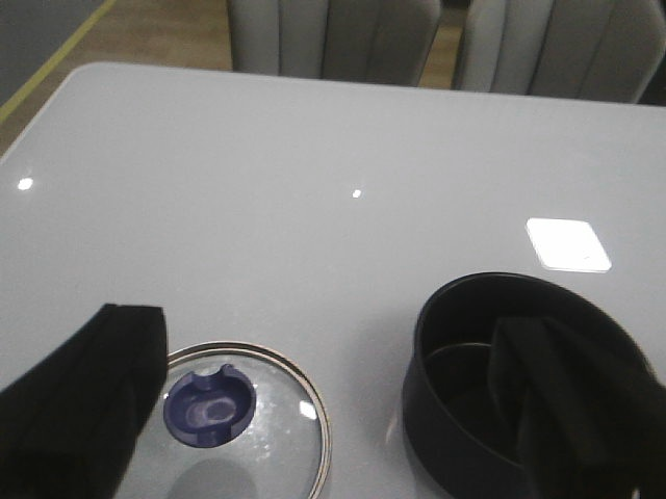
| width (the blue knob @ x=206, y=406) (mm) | 60 |
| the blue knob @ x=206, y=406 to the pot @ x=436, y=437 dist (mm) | 157 |
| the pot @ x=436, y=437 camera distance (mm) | 345 |
